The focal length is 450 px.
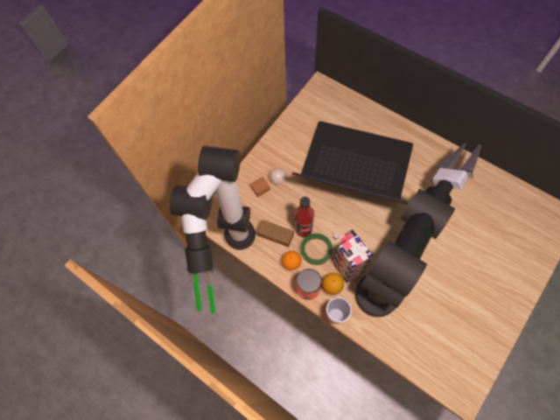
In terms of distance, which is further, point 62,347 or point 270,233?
point 62,347

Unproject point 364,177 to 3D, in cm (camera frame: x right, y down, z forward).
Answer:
(28.6, -11.2, 153.7)

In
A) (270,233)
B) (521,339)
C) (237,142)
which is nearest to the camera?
(270,233)

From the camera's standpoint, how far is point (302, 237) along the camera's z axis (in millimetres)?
1475

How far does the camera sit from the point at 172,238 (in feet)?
7.447

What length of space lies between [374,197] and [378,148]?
18.3cm

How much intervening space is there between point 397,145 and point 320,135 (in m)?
0.269

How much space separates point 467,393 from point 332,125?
94.7 centimetres

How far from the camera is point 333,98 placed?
1.677 metres

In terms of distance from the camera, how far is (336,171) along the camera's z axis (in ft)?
5.083

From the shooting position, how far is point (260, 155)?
1597mm

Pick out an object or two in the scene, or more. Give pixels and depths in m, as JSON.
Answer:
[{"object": "laptop", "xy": [358, 161], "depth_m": 1.559}, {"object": "bottle", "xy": [304, 218], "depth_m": 1.332}, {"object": "box", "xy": [275, 233], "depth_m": 1.441}]

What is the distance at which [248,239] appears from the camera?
1441mm

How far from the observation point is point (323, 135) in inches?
63.19

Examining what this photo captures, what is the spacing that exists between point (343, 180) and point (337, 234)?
0.646ft

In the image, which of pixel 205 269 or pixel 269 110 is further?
pixel 269 110

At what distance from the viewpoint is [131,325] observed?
6.923ft

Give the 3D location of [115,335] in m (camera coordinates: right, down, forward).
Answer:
(-0.782, 0.595, 2.094)
